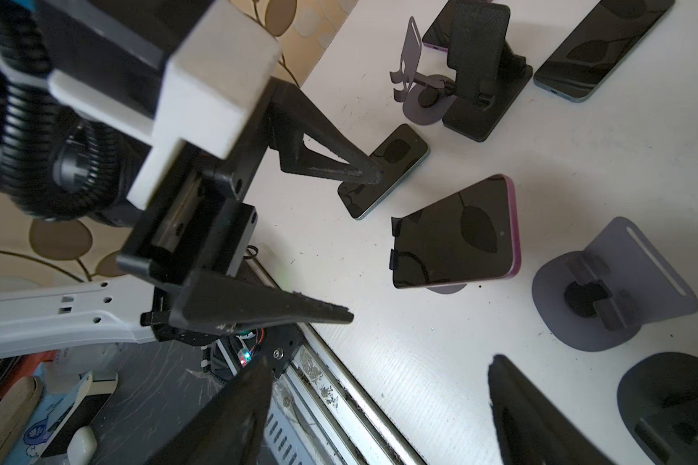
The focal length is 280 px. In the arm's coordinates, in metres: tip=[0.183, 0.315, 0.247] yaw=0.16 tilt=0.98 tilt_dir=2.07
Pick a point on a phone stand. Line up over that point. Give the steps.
Phone stand: at (606, 289)
Where the gripper would land: (481, 359)
Offset right in the image ~ 0.111 m
Offset up in the image ~ 0.051 m
Image right, in the arm's axes = (cos(yaw), sin(yaw)) = (cos(0.16), sin(0.16)) = (0.987, 0.159)
Image up, in the arm's axes = (-sin(yaw), cos(yaw)) = (-0.159, 0.987)
Move = offset right * image right + offset up * image up = 0.111 * (0.987, 0.159) + 0.051 * (-0.159, 0.987) = (0.101, 0.068) m
Goal = tip + move = (0.183, 0.315) + (0.101, 0.068) = (0.284, 0.383) m
Distance to move = sqrt(0.101**2 + 0.068**2) = 0.122 m
Lined up before moving (within 0.02 m)? 0.122 >= 0.02, so no
